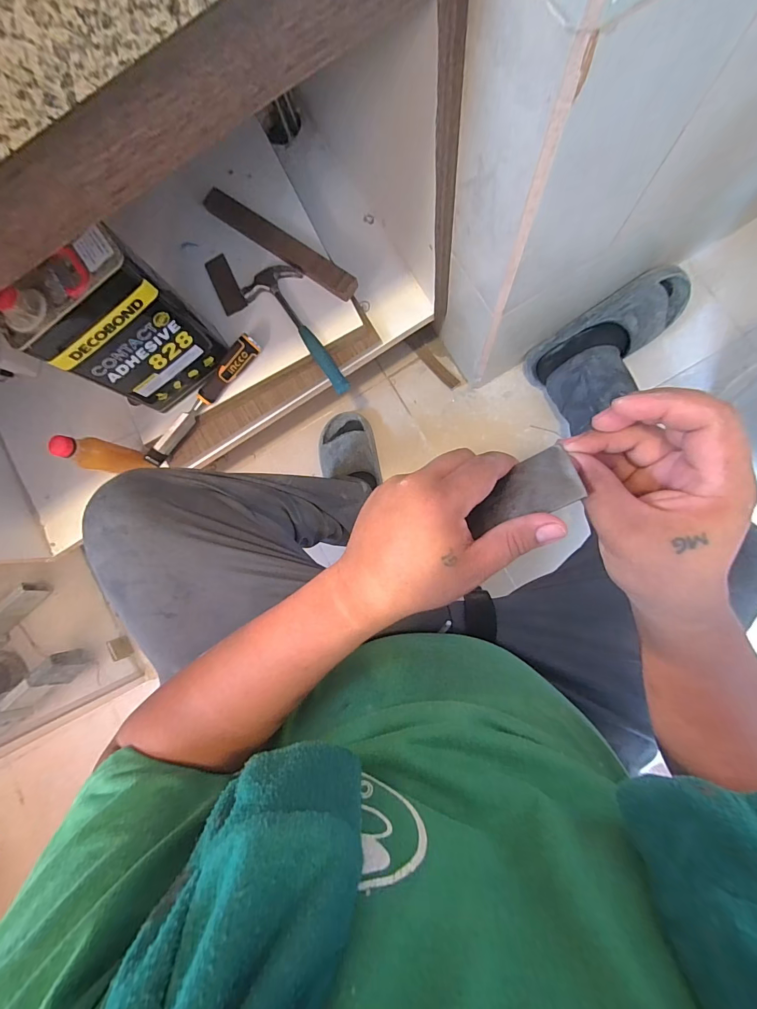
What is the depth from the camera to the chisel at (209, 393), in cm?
66.6
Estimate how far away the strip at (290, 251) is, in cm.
66.4
